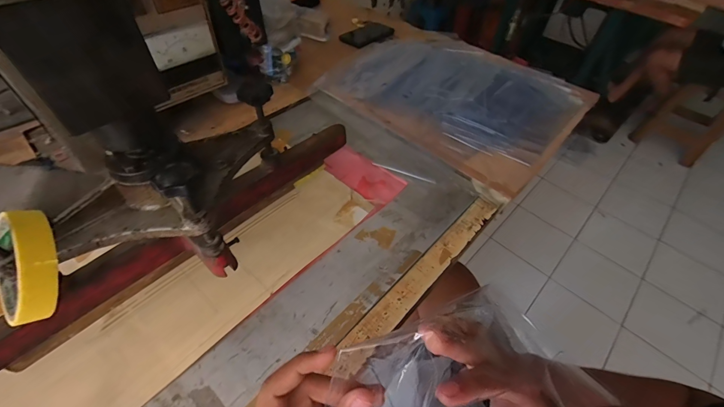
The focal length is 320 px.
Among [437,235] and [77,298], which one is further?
[437,235]

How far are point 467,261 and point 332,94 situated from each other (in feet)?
3.843

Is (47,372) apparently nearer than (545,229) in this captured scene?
Yes

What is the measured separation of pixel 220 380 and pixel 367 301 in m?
0.177

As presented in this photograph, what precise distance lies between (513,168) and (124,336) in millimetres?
604

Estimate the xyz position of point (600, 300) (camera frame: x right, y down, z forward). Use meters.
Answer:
(1.056, 0.432, 1.407)

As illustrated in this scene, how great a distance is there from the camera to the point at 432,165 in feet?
1.821

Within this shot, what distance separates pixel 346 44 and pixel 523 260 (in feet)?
4.199

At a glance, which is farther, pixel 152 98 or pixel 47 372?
pixel 47 372

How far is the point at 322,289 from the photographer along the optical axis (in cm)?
39.5

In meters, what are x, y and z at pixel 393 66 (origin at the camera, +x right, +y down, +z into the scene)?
(0.076, -0.325, 0.749)

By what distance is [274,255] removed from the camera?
41.8cm

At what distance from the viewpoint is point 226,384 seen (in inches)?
12.73

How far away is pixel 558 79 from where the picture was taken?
764mm

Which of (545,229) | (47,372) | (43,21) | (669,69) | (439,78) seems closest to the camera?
(43,21)

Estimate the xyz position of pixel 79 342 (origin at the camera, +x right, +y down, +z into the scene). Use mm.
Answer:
(-307, 151, 344)

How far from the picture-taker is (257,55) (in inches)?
26.75

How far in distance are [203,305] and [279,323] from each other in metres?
0.095

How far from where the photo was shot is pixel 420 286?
40.7cm

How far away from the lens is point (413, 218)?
47.5cm

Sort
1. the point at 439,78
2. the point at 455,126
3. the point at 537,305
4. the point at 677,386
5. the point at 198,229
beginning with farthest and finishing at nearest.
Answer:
the point at 537,305 → the point at 439,78 → the point at 455,126 → the point at 677,386 → the point at 198,229

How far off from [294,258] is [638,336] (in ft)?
5.332

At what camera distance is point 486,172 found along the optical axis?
1.784 feet
